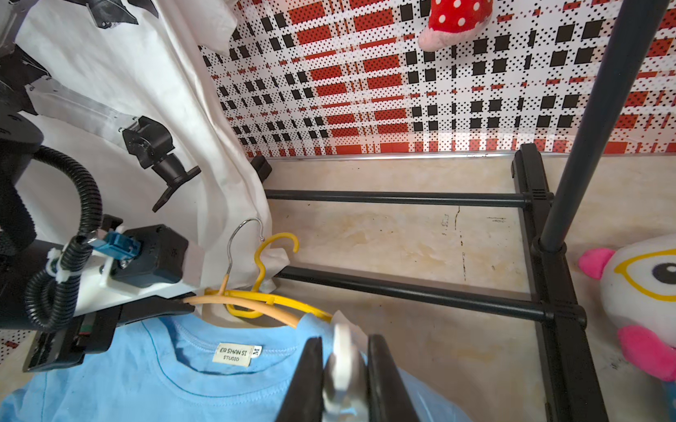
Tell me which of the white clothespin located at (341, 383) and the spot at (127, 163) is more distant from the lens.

the spot at (127, 163)

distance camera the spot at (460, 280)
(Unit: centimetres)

36.9 cm

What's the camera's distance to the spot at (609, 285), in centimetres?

26.9 cm

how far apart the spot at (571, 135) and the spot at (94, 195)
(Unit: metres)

0.648 m

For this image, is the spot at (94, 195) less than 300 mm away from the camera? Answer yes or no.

yes

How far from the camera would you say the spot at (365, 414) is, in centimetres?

6.7 cm

